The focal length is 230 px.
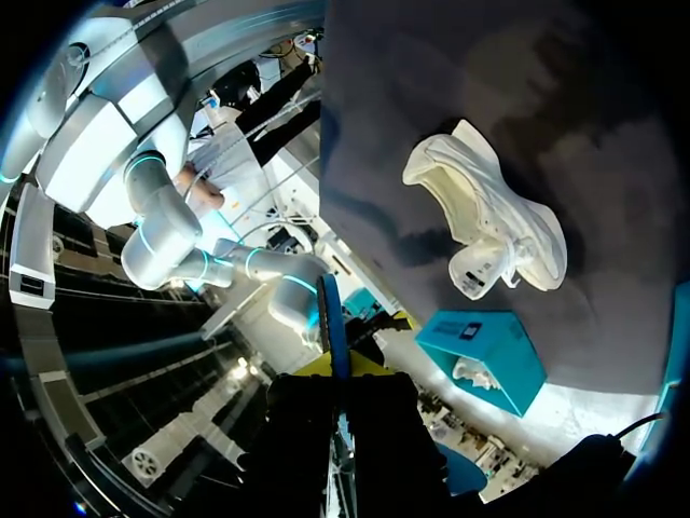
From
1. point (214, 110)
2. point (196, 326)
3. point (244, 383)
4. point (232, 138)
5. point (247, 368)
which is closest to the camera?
point (232, 138)

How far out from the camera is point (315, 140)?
209.4cm

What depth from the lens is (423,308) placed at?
863 millimetres

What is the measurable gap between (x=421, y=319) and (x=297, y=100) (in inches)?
82.85

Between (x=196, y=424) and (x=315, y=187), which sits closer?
(x=315, y=187)

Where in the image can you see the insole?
(332, 317)

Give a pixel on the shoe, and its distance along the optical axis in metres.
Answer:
(485, 216), 0.210 metres

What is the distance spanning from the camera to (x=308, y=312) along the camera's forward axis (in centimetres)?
51.2

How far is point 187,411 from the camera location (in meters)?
3.342

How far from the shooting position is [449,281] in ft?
1.871

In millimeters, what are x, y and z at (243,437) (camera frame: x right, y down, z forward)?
(-2728, 4717, 4432)

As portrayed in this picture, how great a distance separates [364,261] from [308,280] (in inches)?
21.50

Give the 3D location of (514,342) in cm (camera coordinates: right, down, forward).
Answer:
(39.3, 18.0, 39.2)

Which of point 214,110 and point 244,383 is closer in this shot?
point 214,110

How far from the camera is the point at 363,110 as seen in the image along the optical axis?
14.38 inches

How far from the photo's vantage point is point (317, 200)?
114.37 inches

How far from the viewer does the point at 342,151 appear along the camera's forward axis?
1.762 ft

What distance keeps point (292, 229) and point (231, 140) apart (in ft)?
10.048

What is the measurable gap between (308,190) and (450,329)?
2.664 meters
